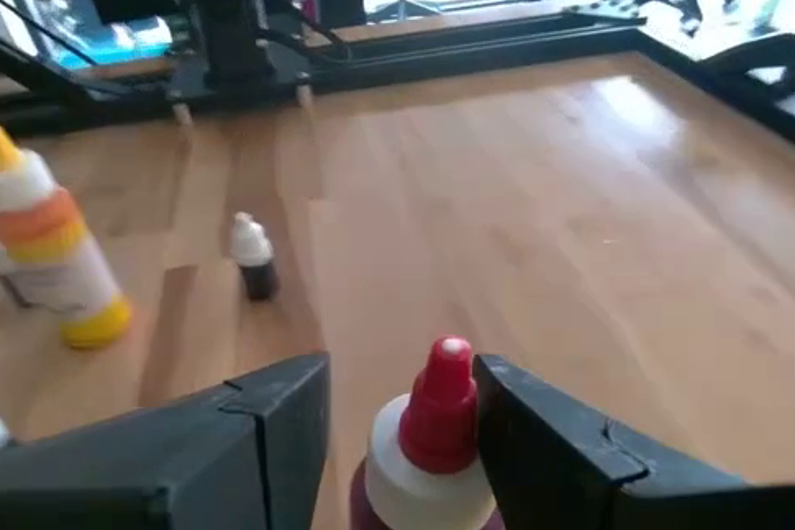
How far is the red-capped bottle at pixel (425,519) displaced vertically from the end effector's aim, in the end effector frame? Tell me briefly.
A correction of 16 mm down.
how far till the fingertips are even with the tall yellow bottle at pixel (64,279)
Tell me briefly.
Around 124 mm forward.
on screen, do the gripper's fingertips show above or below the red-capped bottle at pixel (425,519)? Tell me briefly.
The gripper's fingertips appear above the red-capped bottle at pixel (425,519) in the image.
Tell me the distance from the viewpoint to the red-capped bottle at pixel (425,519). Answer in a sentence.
Its depth is about 94 mm.
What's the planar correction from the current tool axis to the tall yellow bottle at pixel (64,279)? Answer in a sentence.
It's 141 mm to the left and 25 mm down in the gripper's frame.
